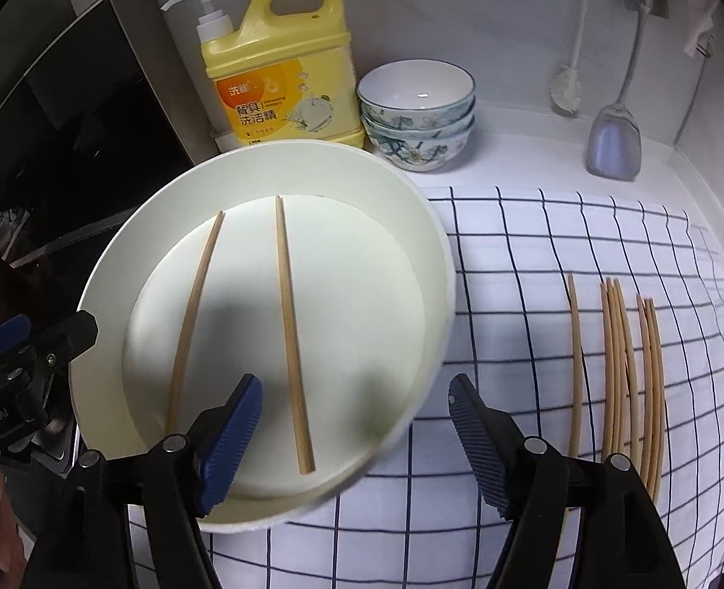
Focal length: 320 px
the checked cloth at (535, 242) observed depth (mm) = 260
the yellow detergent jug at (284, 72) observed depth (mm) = 231
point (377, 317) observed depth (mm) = 217
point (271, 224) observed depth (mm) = 273
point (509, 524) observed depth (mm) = 153
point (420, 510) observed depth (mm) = 167
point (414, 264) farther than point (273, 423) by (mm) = 39
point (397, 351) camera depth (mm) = 203
